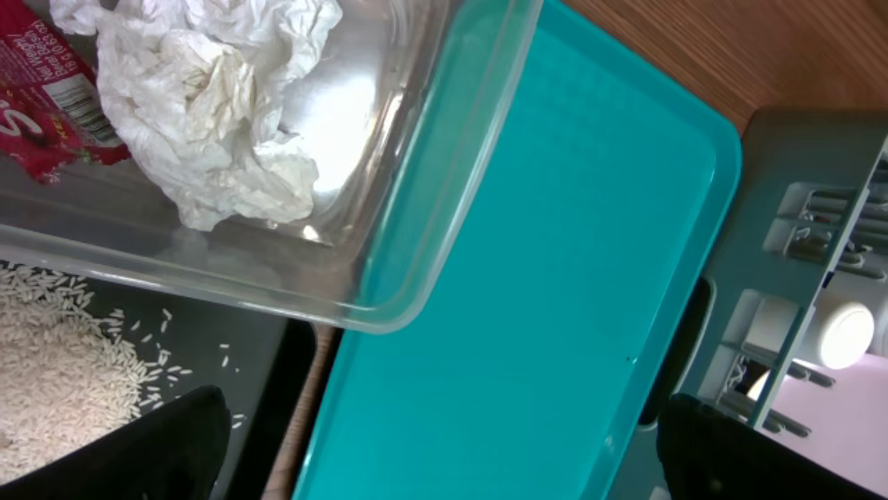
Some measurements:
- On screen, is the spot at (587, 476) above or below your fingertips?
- Below.
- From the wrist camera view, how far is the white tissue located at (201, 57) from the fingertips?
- 170 mm.
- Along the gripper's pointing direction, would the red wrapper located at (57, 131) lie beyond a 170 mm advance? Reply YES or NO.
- NO.
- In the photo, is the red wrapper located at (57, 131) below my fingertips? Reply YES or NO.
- NO.
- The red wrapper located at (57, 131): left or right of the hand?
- Left.
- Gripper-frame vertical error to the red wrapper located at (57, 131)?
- Up: 38 mm.
